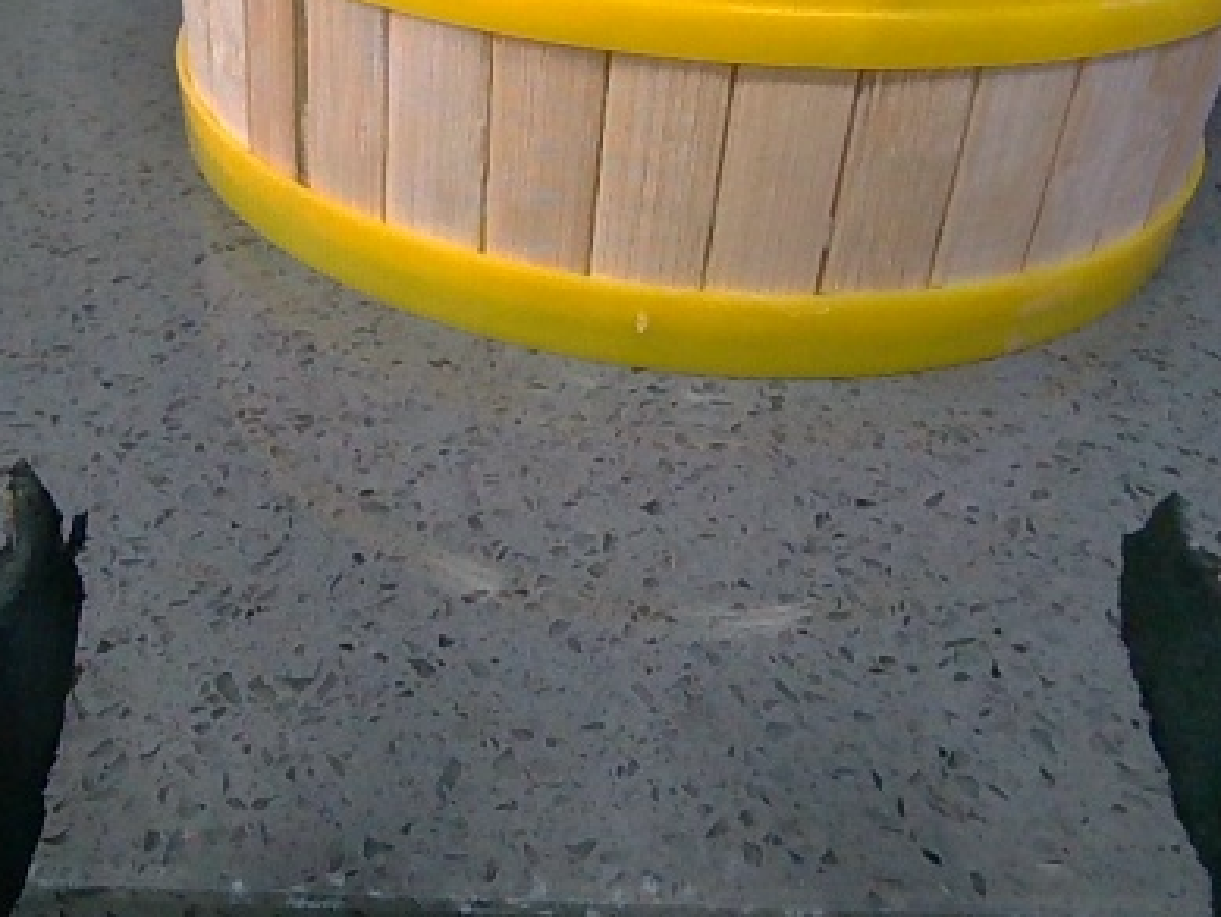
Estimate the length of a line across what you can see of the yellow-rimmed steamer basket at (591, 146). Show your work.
True span ≈ 17.8 cm
Edges: (184, 1), (1212, 94)
Span in pixels = √((1212 − 184)² + (94 − 1)²) = 1032 px
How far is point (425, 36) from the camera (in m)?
0.184
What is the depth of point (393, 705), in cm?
14.3
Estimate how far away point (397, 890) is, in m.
0.124
